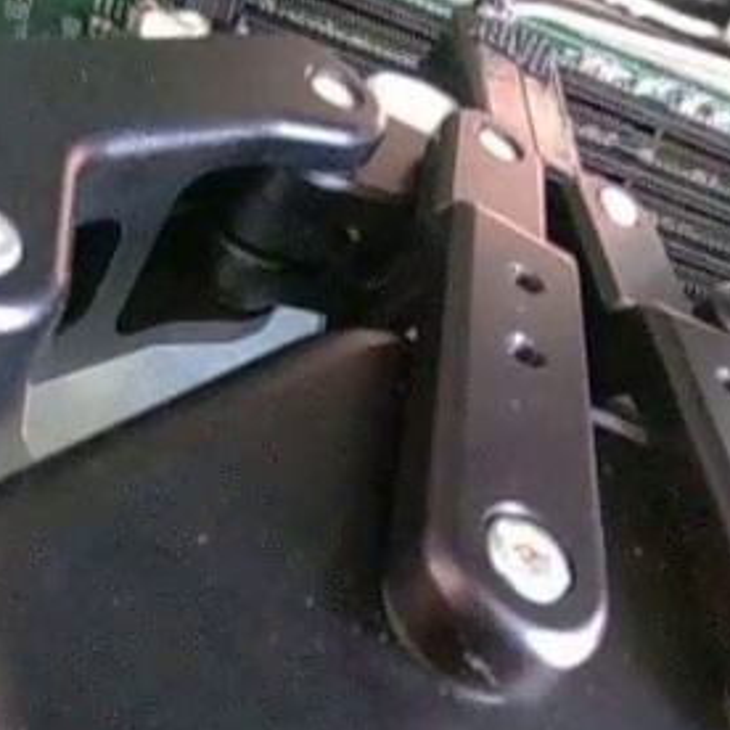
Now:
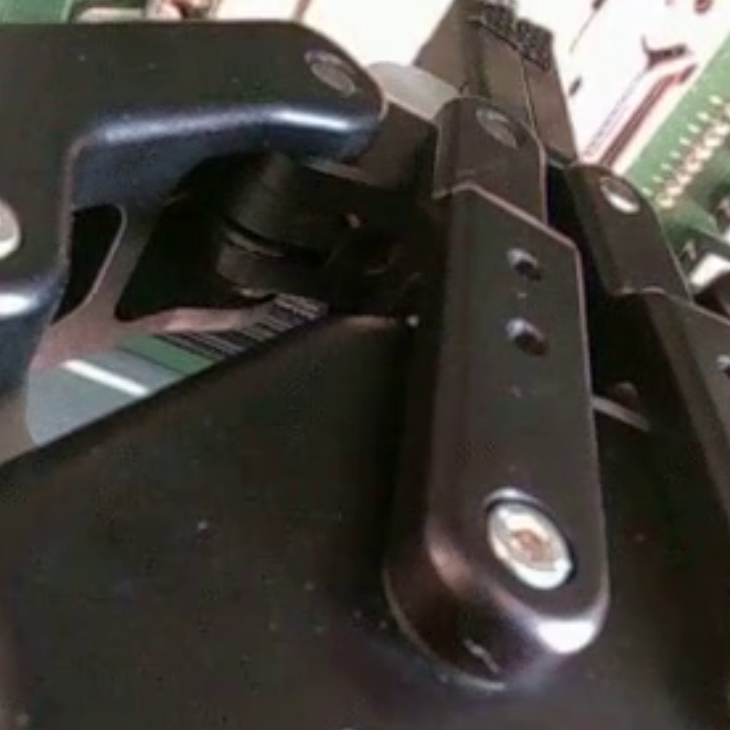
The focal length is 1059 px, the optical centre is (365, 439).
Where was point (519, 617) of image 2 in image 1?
moved
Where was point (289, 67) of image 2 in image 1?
on the gripper
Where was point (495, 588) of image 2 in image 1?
moved
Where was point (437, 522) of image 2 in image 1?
on the gripper
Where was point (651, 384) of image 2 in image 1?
on the gripper
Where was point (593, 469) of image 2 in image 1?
on the gripper
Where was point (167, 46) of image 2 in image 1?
on the gripper
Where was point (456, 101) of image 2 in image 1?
on the gripper
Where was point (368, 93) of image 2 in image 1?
on the gripper
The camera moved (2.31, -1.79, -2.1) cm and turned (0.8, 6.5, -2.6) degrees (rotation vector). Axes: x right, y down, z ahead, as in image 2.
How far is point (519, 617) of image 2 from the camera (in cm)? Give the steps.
Same point in image 1: it moved, so can't triangulate
Depth by eye ~ 6.1 cm
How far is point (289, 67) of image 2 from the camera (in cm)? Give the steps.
Same point in image 1: it moves with the camera, so can't triangulate
Depth by eye ~ 10.4 cm
